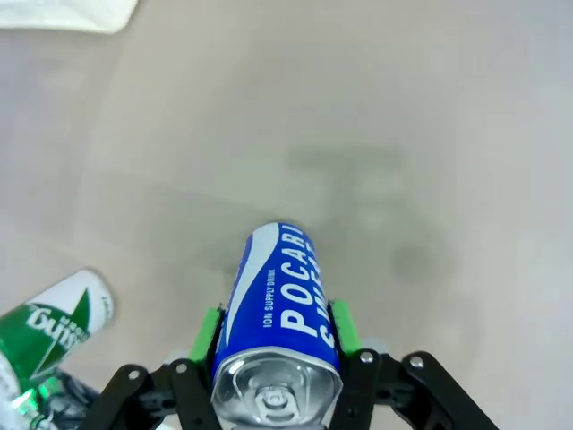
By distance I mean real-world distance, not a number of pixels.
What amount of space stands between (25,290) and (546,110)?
1.788ft

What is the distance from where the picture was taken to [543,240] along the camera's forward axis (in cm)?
22.9

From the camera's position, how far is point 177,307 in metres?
0.249

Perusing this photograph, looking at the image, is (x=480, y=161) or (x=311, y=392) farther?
(x=480, y=161)

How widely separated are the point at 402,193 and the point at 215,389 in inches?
7.42

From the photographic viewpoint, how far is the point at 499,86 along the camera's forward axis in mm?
214

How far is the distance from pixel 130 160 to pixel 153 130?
0.102ft

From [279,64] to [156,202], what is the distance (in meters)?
0.142

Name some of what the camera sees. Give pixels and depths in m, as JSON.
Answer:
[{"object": "blue can", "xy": [274, 278], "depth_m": 0.143}]

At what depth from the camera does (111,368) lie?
261mm

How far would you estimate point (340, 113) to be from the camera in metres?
0.224

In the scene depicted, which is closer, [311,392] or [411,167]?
[311,392]

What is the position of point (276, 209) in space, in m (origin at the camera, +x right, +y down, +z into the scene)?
(-0.008, -0.009, 0.235)

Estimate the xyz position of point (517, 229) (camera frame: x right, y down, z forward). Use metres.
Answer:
(0.199, 0.007, 0.229)

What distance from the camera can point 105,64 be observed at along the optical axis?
0.225 m

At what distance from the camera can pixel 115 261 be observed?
0.246 metres

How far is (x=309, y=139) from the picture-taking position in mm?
228

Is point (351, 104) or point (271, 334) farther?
point (351, 104)
